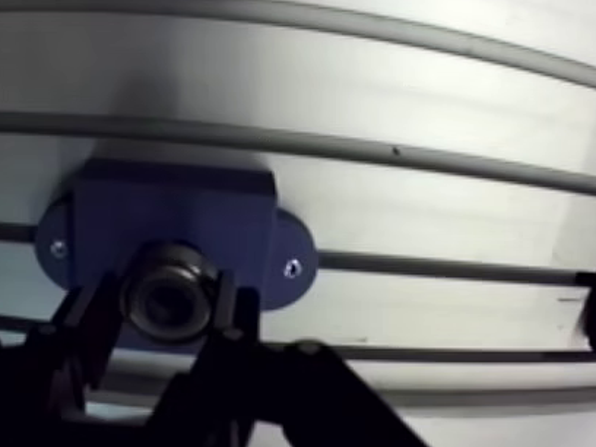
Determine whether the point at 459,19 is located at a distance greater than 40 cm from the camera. no
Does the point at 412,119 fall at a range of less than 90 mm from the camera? no
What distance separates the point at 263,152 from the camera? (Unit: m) 0.219 m
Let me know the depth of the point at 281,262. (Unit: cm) 22.9 cm
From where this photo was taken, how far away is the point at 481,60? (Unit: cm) 21.1 cm
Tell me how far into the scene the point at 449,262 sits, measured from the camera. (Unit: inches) 10.1 in
